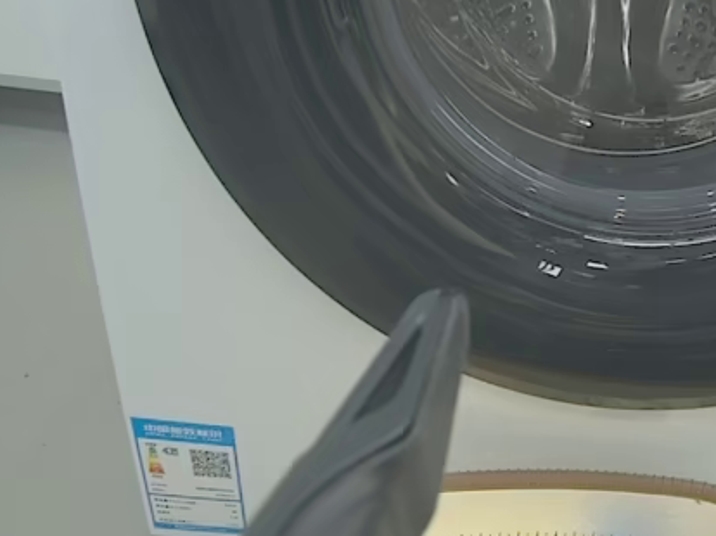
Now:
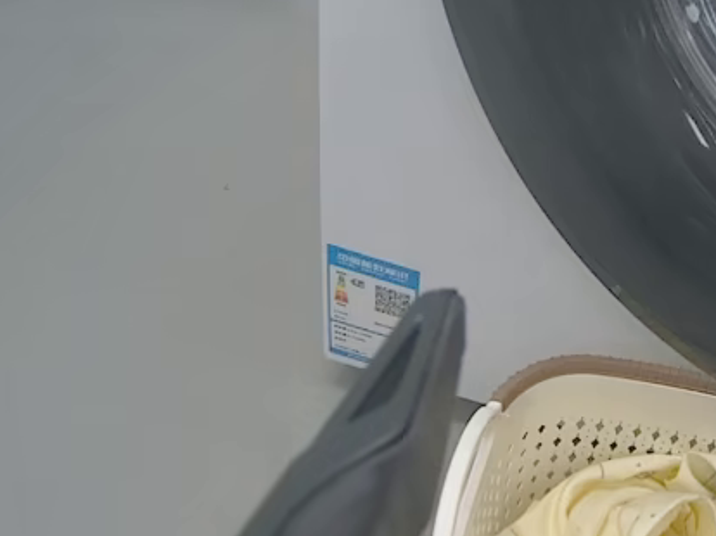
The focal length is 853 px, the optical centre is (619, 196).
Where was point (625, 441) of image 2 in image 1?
out of view
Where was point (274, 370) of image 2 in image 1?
out of view
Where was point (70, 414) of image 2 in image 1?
out of view
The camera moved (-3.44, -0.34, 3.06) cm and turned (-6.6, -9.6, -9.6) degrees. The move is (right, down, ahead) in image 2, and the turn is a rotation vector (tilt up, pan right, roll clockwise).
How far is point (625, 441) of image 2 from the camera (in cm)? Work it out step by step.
In image 1: out of view, so can't triangulate
Depth by eye ≈ 53.1 cm
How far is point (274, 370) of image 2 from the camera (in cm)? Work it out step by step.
In image 1: out of view, so can't triangulate
Depth by eye ≈ 62.1 cm
